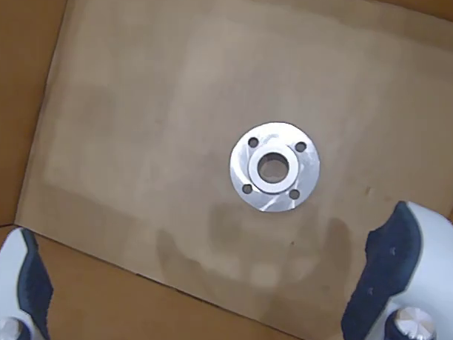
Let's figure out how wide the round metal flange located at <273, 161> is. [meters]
0.058
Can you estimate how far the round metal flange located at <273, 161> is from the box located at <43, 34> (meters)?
0.181
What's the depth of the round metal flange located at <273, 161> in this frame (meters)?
0.232
